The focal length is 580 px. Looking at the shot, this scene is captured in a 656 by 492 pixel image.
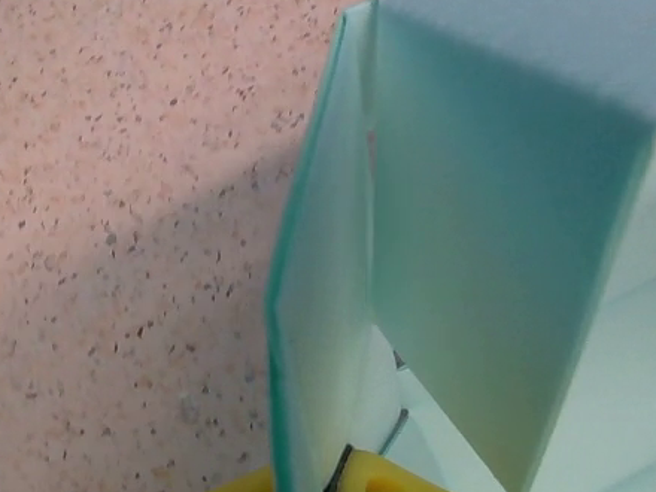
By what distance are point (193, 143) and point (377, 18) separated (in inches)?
5.27

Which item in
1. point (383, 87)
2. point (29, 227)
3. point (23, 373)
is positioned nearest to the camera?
point (383, 87)

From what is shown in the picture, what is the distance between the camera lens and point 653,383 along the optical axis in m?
0.154

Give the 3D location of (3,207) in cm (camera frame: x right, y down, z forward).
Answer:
(-12.4, -1.5, 22.0)

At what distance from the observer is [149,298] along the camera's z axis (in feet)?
0.625

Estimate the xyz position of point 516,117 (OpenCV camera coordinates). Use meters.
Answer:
(0.026, -0.018, 0.083)

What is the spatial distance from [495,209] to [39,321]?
0.536 ft

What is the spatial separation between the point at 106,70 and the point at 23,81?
39mm

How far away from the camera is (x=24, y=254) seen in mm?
208

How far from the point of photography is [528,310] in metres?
0.092

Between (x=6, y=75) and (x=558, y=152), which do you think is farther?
(x=6, y=75)

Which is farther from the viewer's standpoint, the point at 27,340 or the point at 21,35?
the point at 21,35

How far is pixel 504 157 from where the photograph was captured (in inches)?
3.40

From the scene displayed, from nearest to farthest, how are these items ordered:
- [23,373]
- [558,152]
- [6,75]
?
[558,152] < [23,373] < [6,75]

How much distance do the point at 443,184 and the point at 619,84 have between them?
3.2cm

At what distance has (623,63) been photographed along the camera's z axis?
76 millimetres

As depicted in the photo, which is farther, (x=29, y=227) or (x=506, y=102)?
(x=29, y=227)

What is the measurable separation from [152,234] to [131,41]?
101 mm

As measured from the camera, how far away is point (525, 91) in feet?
0.264

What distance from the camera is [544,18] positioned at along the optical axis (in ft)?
0.283

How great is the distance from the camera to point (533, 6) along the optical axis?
0.292 ft

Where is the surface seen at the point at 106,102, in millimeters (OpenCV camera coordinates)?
(-90, -59, 238)
